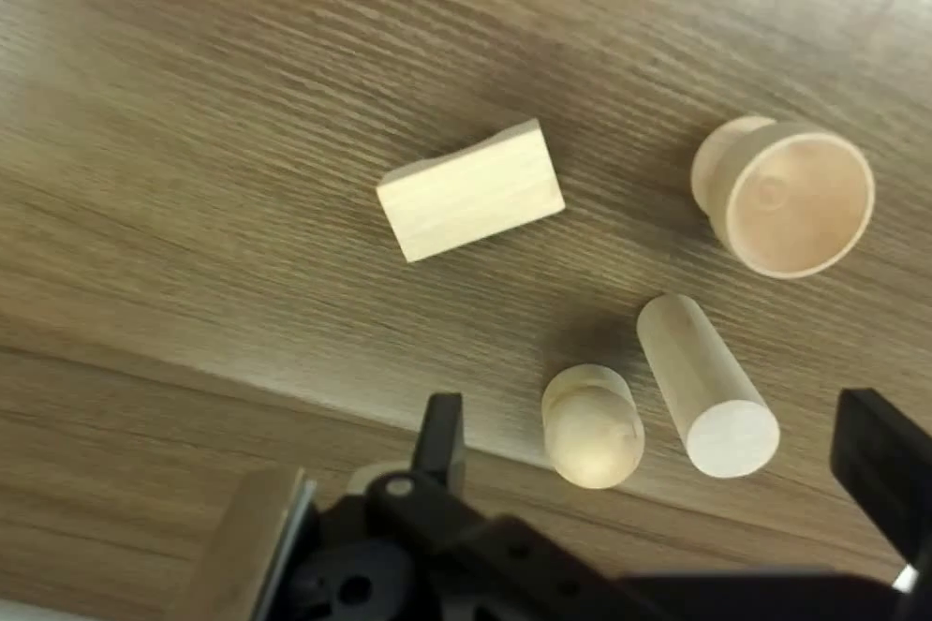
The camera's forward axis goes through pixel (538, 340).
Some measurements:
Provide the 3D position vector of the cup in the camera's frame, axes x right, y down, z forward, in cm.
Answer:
(8.9, -4.8, 23.9)
